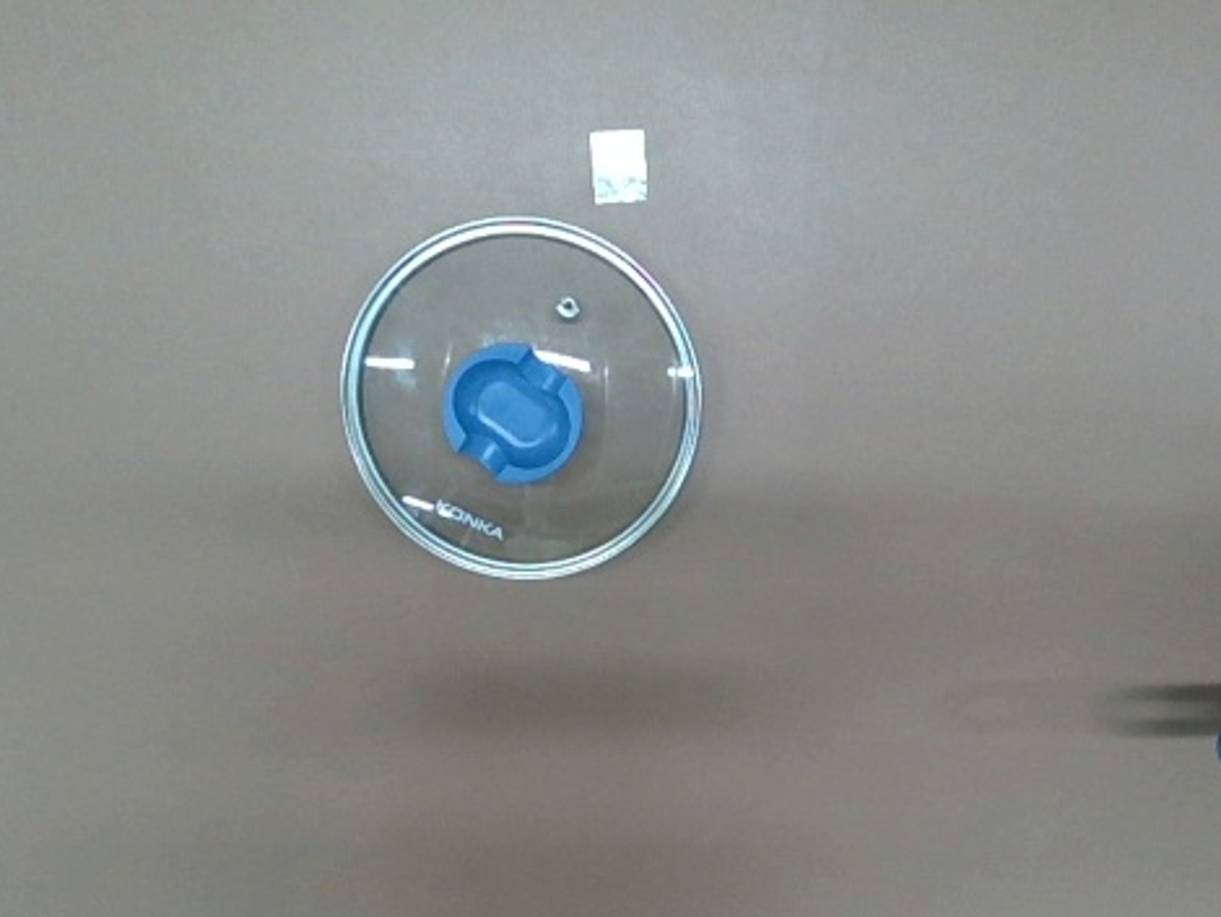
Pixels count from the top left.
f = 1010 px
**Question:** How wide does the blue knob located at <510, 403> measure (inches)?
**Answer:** 2.4 inches

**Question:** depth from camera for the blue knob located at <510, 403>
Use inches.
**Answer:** 17.5 inches

